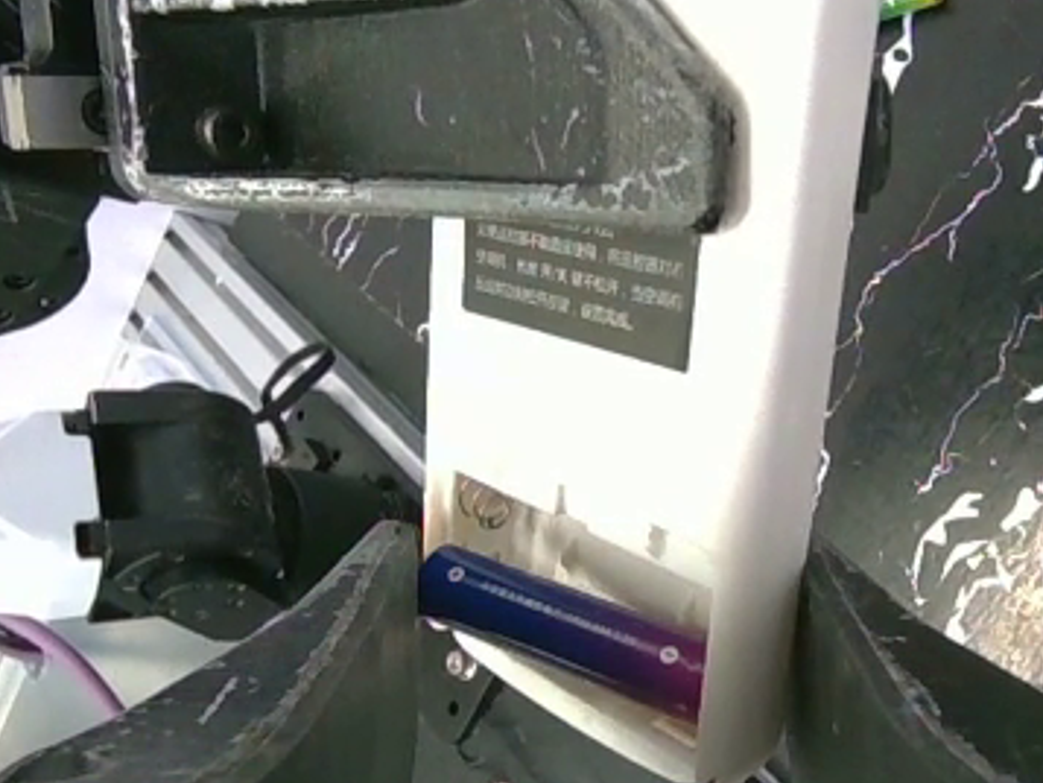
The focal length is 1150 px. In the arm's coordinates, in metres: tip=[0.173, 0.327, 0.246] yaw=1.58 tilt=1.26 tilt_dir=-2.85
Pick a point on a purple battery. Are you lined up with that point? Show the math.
Purple battery: at (562, 623)
Where the gripper would land, going straight down: (611, 561)
Error right in the image ≈ 0.003 m
Error up in the image ≈ -0.009 m
Image right, in the arm's axes = (cos(yaw), sin(yaw)) = (cos(1.58), sin(1.58)) = (-0.009, 1.000)
Image up, in the arm's axes = (-sin(yaw), cos(yaw)) = (-1.000, -0.009)
Move = error right × image right + error up × image up = 0.003 × (-0.009, 1.000) + (-0.009) × (-1.000, -0.009) = (0.009, 0.003) m
Goal = tip + move = (0.173, 0.327) + (0.009, 0.003) = (0.182, 0.330) m
Distance to move = √(0.009² + 0.003²) = 0.009 m
Lined up (within 0.02 m)? 0.009 < 0.02, so yes
